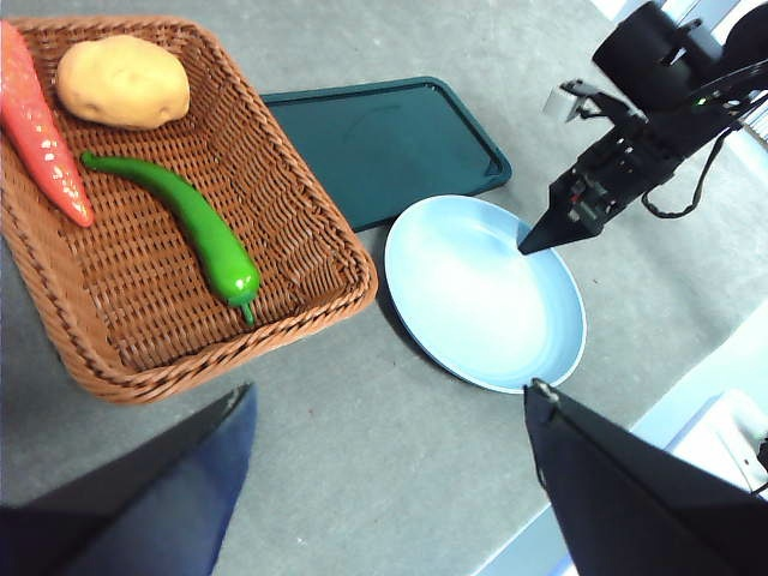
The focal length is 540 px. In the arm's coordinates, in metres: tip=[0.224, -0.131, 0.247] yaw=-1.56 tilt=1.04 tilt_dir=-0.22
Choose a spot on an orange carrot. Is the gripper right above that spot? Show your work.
Orange carrot: pixel (36, 133)
Where the gripper would land: (245, 570)
Error right in the image ≈ -0.177 m
Error up in the image ≈ 0.233 m
Image right, in the arm's axes = (cos(yaw), sin(yaw)) = (cos(-1.56), sin(-1.56)) = (0.011, -1.000)
Image up, in the arm's axes = (-sin(yaw), cos(yaw)) = (1.000, 0.011)
Move = error right · image right + error up · image up = -0.177 · (0.011, -1.000) + 0.233 · (1.000, 0.011) = (0.231, 0.180) m
Goal = tip + move = (0.224, -0.131) + (0.231, 0.180) = (0.455, 0.049) m
Distance to move = √(0.231² + 0.180²) = 0.293 m
Lined up (within 0.02 m)? 0.293 ≥ 0.02, so no
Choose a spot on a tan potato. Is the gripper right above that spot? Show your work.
Tan potato: pixel (123, 82)
Where the gripper would land: (245, 570)
Error right in the image ≈ -0.142 m
Error up in the image ≈ 0.296 m
Image right, in the arm's axes = (cos(yaw), sin(yaw)) = (cos(-1.56), sin(-1.56)) = (0.011, -1.000)
Image up, in the arm's axes = (-sin(yaw), cos(yaw)) = (1.000, 0.011)
Move = error right · image right + error up · image up = -0.142 · (0.011, -1.000) + 0.296 · (1.000, 0.011) = (0.294, 0.145) m
Goal = tip + move = (0.224, -0.131) + (0.294, 0.145) = (0.518, 0.014) m
Distance to move = √(0.294² + 0.145²) = 0.328 m
Lined up (within 0.02 m)? 0.328 ≥ 0.02, so no
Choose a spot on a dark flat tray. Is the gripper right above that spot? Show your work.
Dark flat tray: pixel (379, 145)
Where the gripper would land: (245, 570)
Error right in the image ≈ 0.071 m
Error up in the image ≈ 0.382 m
Image right, in the arm's axes = (cos(yaw), sin(yaw)) = (cos(-1.56), sin(-1.56)) = (0.011, -1.000)
Image up, in the arm's axes = (-sin(yaw), cos(yaw)) = (1.000, 0.011)
Move = error right · image right + error up · image up = 0.071 · (0.011, -1.000) + 0.382 · (1.000, 0.011) = (0.383, -0.067) m
Goal = tip + move = (0.224, -0.131) + (0.383, -0.067) = (0.607, -0.198) m
Distance to move = √(0.383² + (-0.067)²) = 0.389 m
Lined up (within 0.02 m)? 0.389 ≥ 0.02, so no
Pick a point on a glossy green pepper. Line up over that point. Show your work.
Glossy green pepper: pixel (209, 229)
Where the gripper would land: (245, 570)
Error right in the image ≈ -0.063 m
Error up in the image ≈ 0.199 m
Image right, in the arm's axes = (cos(yaw), sin(yaw)) = (cos(-1.56), sin(-1.56)) = (0.011, -1.000)
Image up, in the arm's axes = (-sin(yaw), cos(yaw)) = (1.000, 0.011)
Move = error right · image right + error up · image up = -0.063 · (0.011, -1.000) + 0.199 · (1.000, 0.011) = (0.198, 0.065) m
Goal = tip + move = (0.224, -0.131) + (0.198, 0.065) = (0.422, -0.066) m
Distance to move = √(0.198² + 0.065²) = 0.208 m
Lined up to begin with (within 0.02 m)? 0.208 ≥ 0.02, so no
